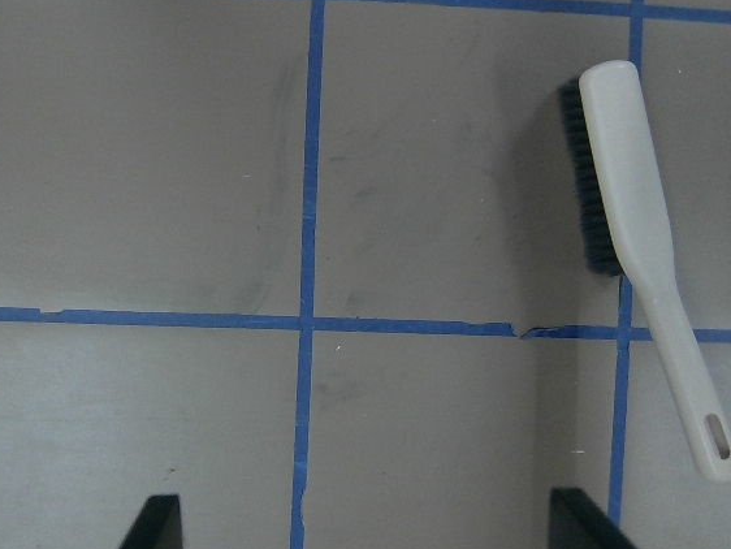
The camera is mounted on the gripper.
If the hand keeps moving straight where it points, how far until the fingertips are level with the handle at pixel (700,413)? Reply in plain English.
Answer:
Approximately 20.5 centimeters.
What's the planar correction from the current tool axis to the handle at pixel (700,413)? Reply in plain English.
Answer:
Go 21.9 centimeters to the right and 3.9 centimeters down.
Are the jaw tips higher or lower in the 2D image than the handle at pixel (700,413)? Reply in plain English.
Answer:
In the 2D image, the jaw tips appear lower than the handle at pixel (700,413).
